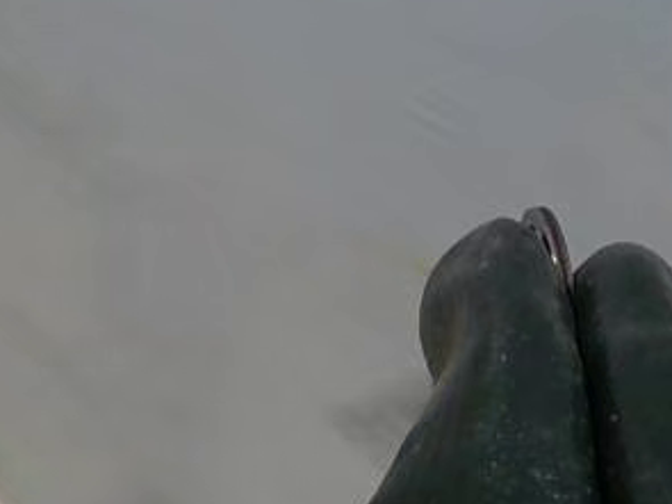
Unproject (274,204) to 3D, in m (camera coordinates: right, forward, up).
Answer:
(-0.024, 0.393, 0.020)

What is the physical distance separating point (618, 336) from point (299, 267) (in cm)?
32.8

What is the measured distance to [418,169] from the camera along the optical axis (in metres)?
0.327

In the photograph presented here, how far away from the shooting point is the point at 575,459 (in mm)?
63

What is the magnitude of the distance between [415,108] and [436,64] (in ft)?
0.065

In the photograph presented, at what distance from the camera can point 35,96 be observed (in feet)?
1.604

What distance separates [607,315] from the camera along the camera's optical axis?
0.263ft

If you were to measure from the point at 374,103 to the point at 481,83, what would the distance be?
49mm

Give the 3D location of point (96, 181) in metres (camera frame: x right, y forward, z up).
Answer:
(-0.118, 0.487, 0.036)

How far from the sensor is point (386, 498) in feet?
0.211

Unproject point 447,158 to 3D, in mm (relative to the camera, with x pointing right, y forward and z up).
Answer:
(39, 315, 32)

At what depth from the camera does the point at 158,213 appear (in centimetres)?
46.1

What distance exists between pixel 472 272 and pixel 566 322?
0.48 inches

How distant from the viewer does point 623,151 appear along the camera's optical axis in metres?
0.265

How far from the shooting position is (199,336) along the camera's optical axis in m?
0.488

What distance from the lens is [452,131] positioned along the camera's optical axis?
308 mm
